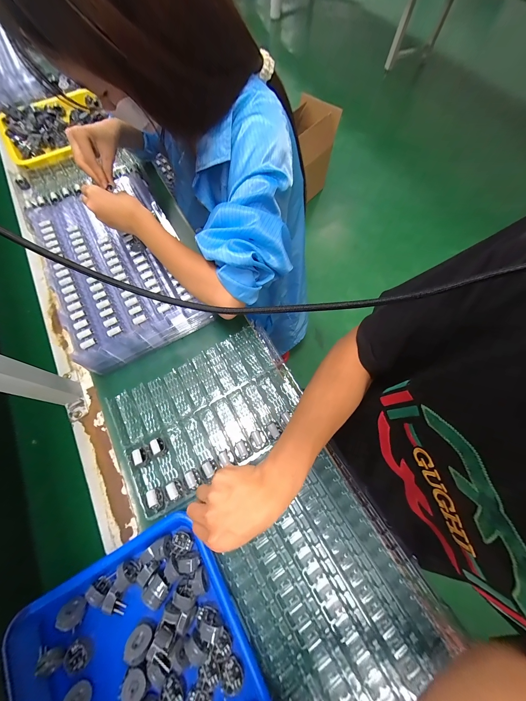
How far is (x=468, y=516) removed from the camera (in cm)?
21.8

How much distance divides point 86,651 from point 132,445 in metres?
0.233

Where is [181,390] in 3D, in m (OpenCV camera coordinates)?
(-0.141, 0.070, 0.418)

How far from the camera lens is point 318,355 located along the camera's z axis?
1.239 metres

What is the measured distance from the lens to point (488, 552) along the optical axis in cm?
20.6

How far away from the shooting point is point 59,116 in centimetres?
71.3

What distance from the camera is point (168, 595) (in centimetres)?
30.4

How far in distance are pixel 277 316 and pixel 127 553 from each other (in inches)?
26.48

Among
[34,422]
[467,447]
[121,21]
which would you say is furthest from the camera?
[34,422]

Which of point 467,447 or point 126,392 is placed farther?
point 126,392

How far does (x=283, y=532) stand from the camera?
13.24 inches

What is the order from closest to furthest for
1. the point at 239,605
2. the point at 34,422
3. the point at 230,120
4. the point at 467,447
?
the point at 467,447 → the point at 239,605 → the point at 230,120 → the point at 34,422

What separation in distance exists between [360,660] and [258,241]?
547mm

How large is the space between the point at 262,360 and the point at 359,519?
0.908ft

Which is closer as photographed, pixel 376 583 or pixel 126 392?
pixel 376 583

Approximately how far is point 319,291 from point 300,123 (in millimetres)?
1077

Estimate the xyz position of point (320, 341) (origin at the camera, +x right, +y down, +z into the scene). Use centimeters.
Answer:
(30.9, -5.0, 130.4)

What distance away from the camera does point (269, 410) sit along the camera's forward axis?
0.407 metres

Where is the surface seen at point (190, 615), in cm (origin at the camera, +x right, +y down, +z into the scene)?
(-8.9, 32.8, 29.8)

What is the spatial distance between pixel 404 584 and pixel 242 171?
1.974 feet

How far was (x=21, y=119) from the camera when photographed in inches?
26.04

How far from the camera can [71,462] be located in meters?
0.405

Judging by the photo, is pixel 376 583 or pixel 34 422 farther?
pixel 34 422
